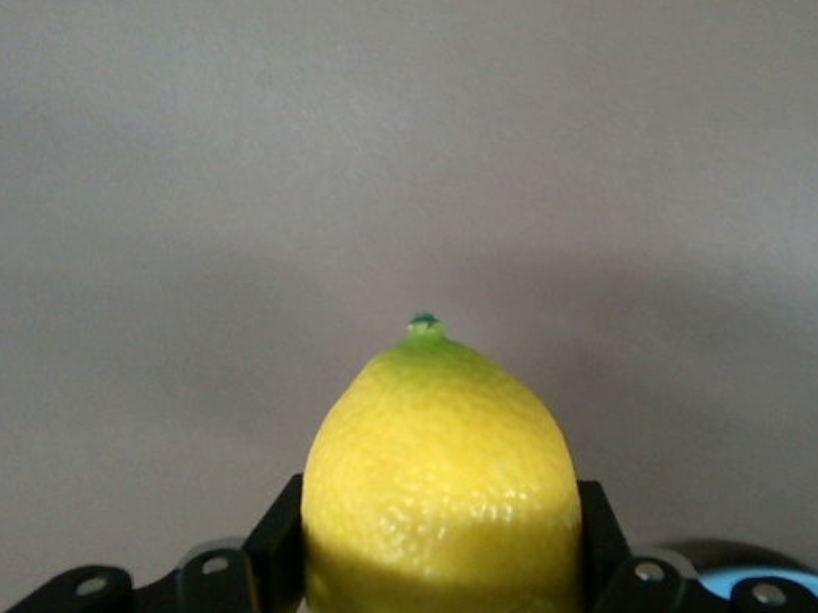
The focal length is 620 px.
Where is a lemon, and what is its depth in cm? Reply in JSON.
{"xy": [440, 510], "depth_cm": 11.3}
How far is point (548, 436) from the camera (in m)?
0.13
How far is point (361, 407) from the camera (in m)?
0.13
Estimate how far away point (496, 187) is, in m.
0.28
